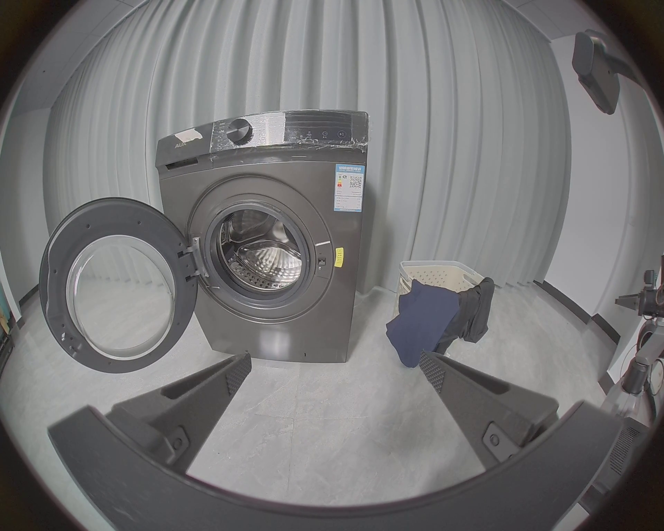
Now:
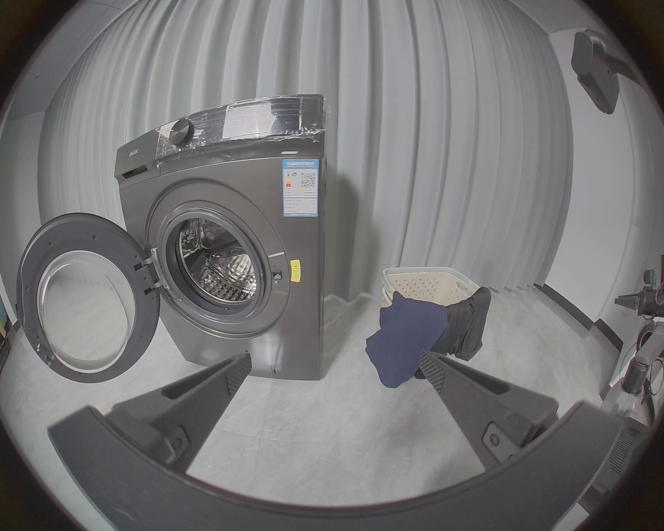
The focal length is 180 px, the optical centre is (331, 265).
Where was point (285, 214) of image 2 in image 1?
[335, 208]
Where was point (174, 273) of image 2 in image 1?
[214, 262]
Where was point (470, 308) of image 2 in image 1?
[477, 295]
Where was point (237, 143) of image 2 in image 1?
[296, 146]
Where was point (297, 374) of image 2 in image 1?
[326, 357]
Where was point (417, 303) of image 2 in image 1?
[433, 288]
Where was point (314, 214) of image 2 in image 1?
[359, 210]
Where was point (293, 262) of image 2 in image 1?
[337, 250]
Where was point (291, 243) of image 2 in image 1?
[337, 233]
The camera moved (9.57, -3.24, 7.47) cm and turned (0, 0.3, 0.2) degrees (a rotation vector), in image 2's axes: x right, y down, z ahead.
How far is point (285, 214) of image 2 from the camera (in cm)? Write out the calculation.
In image 1: (335, 208)
Lens distortion: small
Corrected for the turn = (335, 208) rotated by (0, -0.3, -0.2) degrees = (334, 208)
Shift in x = 334 − 285 = 49 px
Pixels from centre = 334 − 331 = 3 px
Depth = (focal length × move right − pixels from centre × move ahead) ÷ shift = (180 × 9.57 − 3 × 7.47) ÷ 49 = (1722.6 − 22.41) ÷ 49 = 1700.19 ÷ 49 = 34.7 cm
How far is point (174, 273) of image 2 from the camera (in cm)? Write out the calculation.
In image 1: (214, 262)
Lens distortion: too large to triangulate
Depth ≈ 42.6 cm
